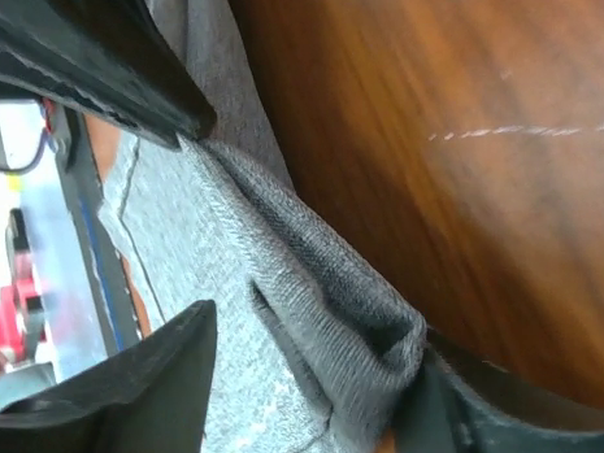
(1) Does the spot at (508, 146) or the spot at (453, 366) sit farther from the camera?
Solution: the spot at (508, 146)
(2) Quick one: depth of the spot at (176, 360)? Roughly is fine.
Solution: around 103 millimeters
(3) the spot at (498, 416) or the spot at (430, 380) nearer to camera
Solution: the spot at (498, 416)
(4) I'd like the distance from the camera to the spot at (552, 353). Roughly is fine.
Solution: around 111 millimeters
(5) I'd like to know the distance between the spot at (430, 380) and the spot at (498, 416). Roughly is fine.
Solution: around 26 millimeters
